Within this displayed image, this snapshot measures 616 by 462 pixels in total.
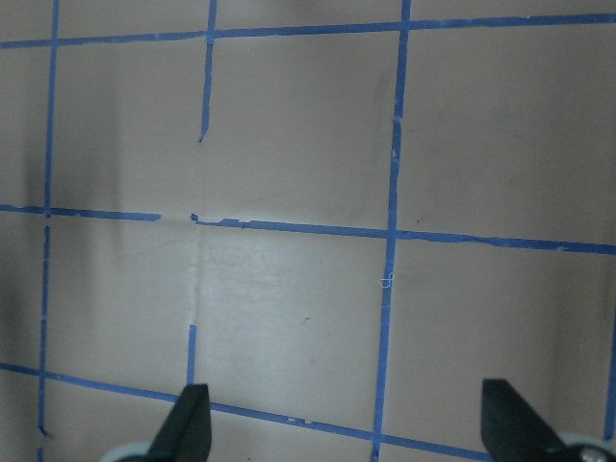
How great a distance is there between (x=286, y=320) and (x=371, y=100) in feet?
0.922

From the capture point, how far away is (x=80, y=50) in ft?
2.029

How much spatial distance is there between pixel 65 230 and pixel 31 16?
31.3 centimetres

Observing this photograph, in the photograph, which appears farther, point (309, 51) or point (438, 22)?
point (309, 51)

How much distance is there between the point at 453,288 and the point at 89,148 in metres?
0.513

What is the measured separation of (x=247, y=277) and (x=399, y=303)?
189mm

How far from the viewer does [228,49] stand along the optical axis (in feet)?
1.846

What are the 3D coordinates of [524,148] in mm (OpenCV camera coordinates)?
(229, -88, 479)

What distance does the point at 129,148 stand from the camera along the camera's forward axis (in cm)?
60.2

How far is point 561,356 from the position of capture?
0.473 meters

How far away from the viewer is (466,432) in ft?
1.639

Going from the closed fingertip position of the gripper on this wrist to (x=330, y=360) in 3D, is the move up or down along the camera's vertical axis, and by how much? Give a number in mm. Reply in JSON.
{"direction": "down", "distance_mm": 98}

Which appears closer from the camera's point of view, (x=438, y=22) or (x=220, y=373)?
(x=438, y=22)

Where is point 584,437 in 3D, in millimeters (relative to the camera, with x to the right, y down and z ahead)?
(290, 218, 468)

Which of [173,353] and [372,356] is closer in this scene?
[372,356]

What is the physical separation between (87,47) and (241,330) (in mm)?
441

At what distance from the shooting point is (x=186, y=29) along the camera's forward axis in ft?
1.893

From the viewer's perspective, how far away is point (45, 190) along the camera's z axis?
2.095 feet

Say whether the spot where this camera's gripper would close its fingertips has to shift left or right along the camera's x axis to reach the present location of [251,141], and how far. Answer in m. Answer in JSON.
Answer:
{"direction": "left", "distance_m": 0.084}

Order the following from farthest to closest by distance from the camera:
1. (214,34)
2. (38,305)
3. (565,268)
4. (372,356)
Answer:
(38,305) → (214,34) → (372,356) → (565,268)

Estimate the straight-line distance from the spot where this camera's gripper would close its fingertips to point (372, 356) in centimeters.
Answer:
38.0

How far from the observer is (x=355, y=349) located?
0.529m

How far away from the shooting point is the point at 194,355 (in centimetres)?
58.4

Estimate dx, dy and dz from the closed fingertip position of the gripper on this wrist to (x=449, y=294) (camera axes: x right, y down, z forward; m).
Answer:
(0.145, 0.013, 0.341)

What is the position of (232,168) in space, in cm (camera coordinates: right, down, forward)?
(-9.8, -7.8, 56.5)

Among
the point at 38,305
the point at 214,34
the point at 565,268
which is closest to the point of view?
the point at 565,268

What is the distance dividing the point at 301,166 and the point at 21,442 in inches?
23.03
